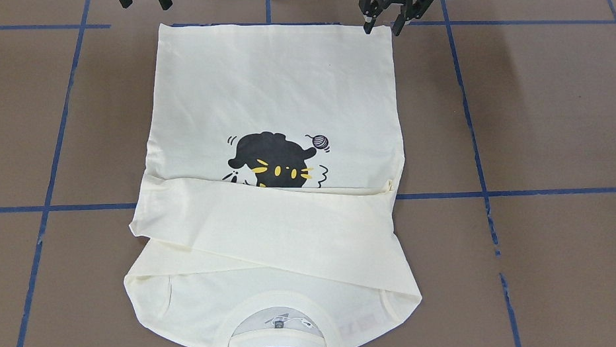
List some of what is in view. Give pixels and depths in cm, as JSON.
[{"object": "cream long-sleeve cat shirt", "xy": [268, 221], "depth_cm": 81.2}]
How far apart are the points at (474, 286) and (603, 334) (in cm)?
22.0
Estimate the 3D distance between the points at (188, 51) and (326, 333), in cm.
61.1
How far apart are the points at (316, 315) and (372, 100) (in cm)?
42.9
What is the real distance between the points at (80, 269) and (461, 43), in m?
0.879
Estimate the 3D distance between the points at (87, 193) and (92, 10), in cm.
42.1
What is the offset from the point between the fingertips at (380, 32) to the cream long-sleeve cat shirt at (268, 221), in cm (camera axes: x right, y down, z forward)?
-21.0, 35.1, -6.6
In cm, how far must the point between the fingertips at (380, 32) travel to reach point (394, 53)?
11.2
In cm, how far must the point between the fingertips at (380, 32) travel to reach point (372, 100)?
13.7
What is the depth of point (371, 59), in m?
0.971
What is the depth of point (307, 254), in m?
0.789
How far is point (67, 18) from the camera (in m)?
0.980
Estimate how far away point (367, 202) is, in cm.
81.2
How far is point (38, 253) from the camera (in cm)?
78.0
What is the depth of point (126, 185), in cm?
83.9
